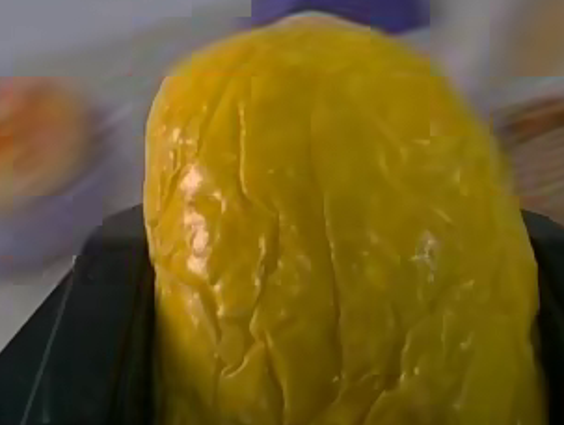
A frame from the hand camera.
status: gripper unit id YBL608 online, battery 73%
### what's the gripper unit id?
YBL608

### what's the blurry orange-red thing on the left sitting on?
something purple, maybe a plate

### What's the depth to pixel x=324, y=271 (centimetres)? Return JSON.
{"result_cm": 6.5}

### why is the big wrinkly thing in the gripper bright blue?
it's not blue, it's yellow.

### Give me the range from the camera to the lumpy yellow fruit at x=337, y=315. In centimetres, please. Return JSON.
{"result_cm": 6.4}

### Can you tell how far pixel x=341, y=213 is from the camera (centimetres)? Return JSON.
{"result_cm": 6.6}

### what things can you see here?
a wrinkled yellow object, black gripper fingers, a blurry orange-red thing on something purple, another purple thing at the top, and a blurry brown thing on the right

